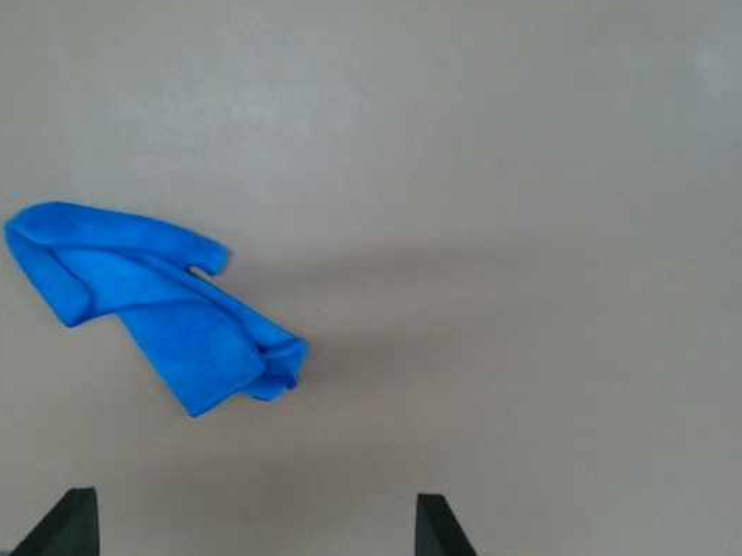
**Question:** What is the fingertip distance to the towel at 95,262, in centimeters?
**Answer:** 36.2 cm.

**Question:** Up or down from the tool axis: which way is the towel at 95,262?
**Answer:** Up.

